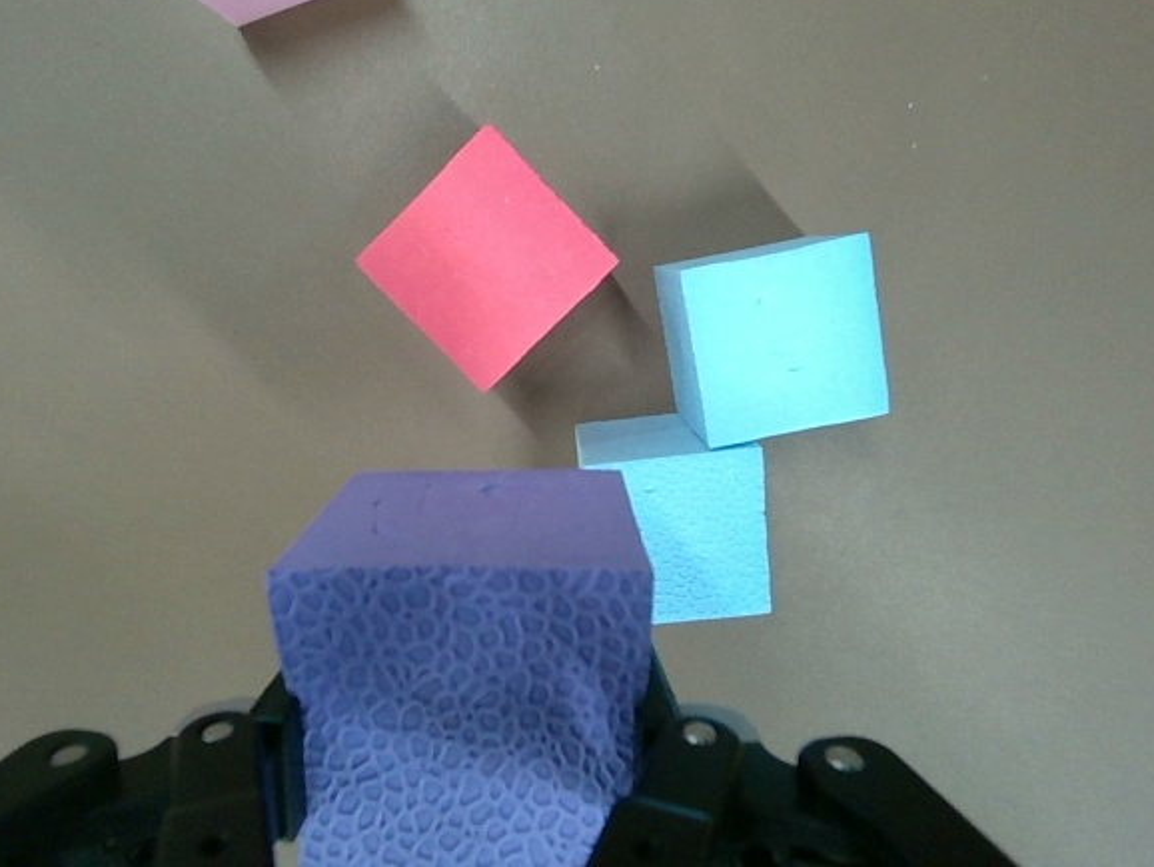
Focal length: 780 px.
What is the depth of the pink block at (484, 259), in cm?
24.6
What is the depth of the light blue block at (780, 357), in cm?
25.6
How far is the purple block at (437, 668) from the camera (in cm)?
12.8
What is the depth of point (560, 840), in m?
0.130
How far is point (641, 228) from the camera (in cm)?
30.2
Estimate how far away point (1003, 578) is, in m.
0.325
